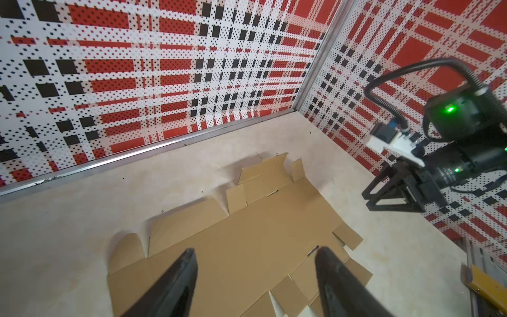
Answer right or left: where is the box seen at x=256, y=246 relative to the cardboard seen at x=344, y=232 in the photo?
Left.

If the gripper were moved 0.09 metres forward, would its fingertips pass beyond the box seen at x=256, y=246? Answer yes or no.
No.

